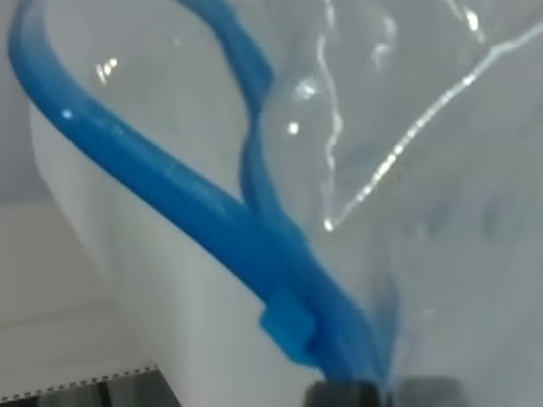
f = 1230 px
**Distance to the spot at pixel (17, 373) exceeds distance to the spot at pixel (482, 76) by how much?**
I'd say 117.7 cm.

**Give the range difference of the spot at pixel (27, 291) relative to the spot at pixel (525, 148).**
I'd say 112.8 cm.

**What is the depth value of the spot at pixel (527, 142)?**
Its depth is about 30.2 cm.

